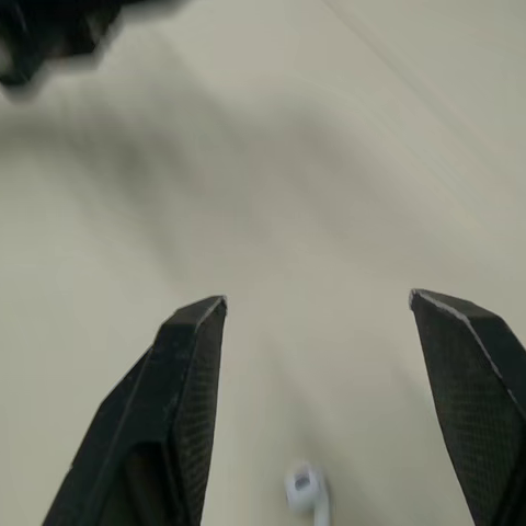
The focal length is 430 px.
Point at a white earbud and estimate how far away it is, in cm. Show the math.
Location: (307, 490)
Edges: (289, 501), (327, 492)
Span in the image = √((327 - 289)² + (501 - 492)²) = 39 px
Real span ≈ 1.5 cm
Distance = focal length · real span / span in the image = 430 · 1.5 / 39 = 16.5 cm
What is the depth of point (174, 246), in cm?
23.2
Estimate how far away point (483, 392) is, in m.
0.07
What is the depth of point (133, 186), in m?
0.25
